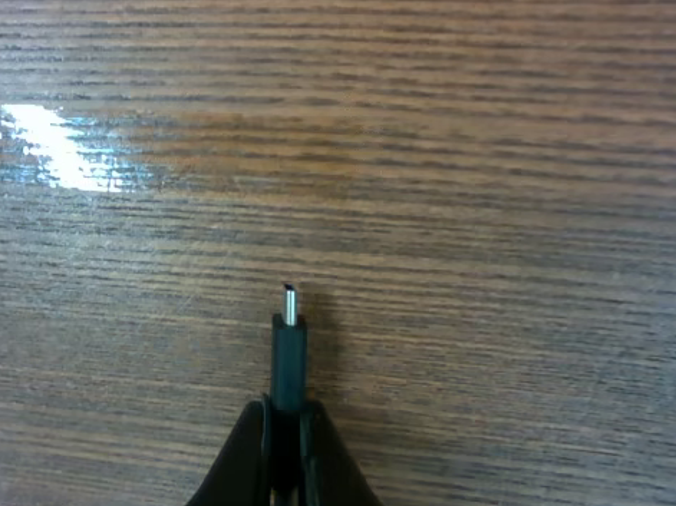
<question>At what distance from the camera does the point at column 627, row 184 appear in inches? Just the number.</question>
<answer>3.8</answer>
<question>If I drew a straight line from the charger at column 290, row 354 to the point at column 198, row 99, how long would it be in inches? Just the number.</question>
<answer>2.2</answer>
<question>How far away from the viewer does the point at column 198, row 99 sit in inches? Just the number.</question>
<answer>3.7</answer>
<question>Can you estimate how far the point at column 135, row 23 is from the point at column 627, row 184 in inches? Just the number.</question>
<answer>4.1</answer>
<question>Tell me the distance from the viewpoint to the charger at column 290, row 354. In inches, please. Just the number.</question>
<answer>3.5</answer>
<question>depth of the point at column 168, row 187
In inches, please. Just the number.</question>
<answer>3.7</answer>
<question>Quick one: depth of the point at column 319, row 214 in inches? Just the number.</question>
<answer>3.7</answer>
